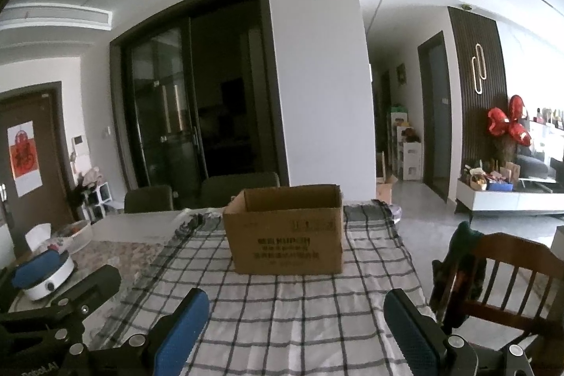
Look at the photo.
- How should the cardboard box @ (285,229) be displaced, using the camera's left/right, up/down and forward/back directions, so that it sits where the checked cloth @ (296,368) is?
- 0.021 m to the right, then 0.192 m down, then 0.155 m back
- Based on the image, is the cardboard box @ (285,229) less than 0.52 m across?
- Yes
